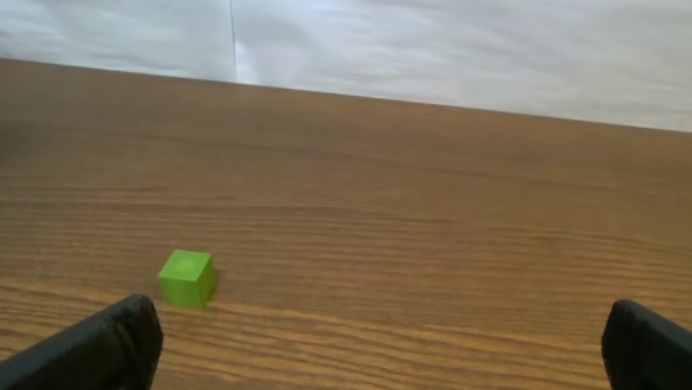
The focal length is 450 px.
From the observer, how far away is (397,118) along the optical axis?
568 millimetres

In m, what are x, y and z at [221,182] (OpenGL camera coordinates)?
(-0.117, 0.012, -0.440)

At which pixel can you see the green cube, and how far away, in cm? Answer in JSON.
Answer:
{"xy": [187, 278], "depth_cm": 30.3}

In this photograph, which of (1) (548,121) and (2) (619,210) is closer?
(2) (619,210)

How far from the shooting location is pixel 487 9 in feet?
1.749

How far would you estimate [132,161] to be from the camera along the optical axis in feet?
1.518

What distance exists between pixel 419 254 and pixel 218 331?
0.527 feet

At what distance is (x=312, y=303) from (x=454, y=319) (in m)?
0.099

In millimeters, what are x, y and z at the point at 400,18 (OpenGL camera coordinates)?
(68, 221, -557)

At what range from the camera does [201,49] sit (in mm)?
622

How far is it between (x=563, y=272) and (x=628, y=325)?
0.974 ft

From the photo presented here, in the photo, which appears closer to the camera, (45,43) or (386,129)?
(386,129)

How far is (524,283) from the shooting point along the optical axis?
34.2 cm

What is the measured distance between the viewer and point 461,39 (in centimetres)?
56.0

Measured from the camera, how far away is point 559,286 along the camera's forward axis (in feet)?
1.117

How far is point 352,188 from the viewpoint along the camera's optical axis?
440mm

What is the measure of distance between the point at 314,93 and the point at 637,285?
0.442 metres

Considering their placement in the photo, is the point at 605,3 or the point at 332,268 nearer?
the point at 332,268
